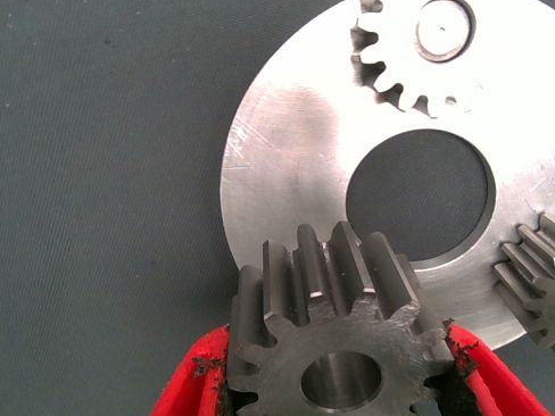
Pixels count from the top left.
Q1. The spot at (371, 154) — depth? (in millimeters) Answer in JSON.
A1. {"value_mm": 150}

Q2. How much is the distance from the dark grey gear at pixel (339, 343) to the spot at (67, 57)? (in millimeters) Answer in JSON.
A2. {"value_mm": 130}

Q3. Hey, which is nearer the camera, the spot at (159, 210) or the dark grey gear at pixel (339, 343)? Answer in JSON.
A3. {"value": "dark grey gear at pixel (339, 343)"}

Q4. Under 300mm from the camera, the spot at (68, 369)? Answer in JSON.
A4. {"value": true}

